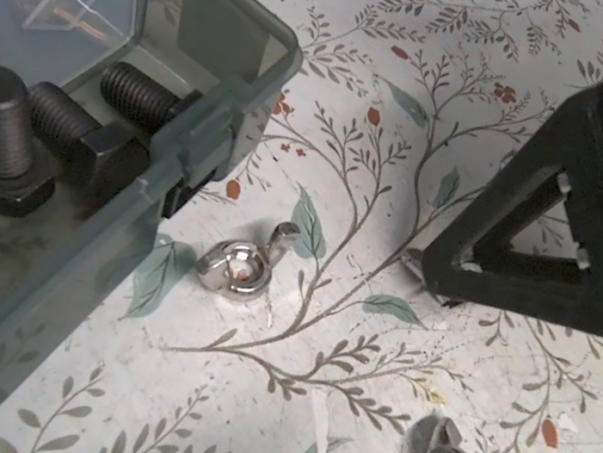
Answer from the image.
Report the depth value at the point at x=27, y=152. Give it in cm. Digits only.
17.8
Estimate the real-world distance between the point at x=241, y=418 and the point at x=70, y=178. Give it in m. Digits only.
0.094
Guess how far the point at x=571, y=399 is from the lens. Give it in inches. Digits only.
8.9
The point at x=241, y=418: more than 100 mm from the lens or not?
yes
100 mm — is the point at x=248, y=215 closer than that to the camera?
no
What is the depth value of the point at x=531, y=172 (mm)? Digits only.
175
